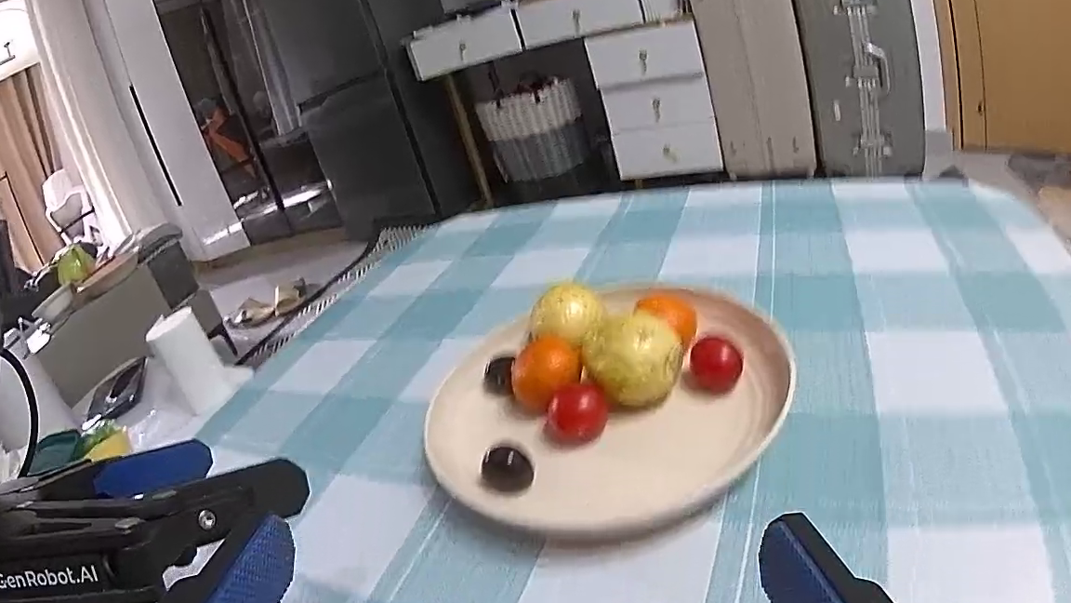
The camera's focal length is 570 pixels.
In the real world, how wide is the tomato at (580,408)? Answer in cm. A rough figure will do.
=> 3 cm
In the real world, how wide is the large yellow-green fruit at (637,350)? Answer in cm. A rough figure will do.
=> 5 cm
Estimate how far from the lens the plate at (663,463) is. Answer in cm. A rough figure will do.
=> 26 cm
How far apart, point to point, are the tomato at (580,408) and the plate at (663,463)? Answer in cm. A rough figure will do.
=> 5 cm
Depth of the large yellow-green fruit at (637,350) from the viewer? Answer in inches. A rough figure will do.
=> 11 in
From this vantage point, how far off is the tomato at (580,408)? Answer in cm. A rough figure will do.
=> 28 cm
